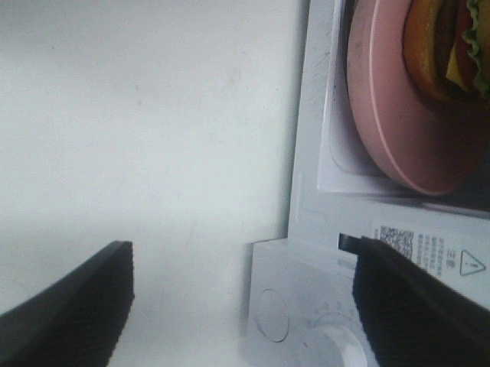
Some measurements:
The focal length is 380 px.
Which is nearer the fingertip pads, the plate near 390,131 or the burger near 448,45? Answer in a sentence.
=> Between the plate near 390,131 and the burger near 448,45, the end effector is closest to the plate.
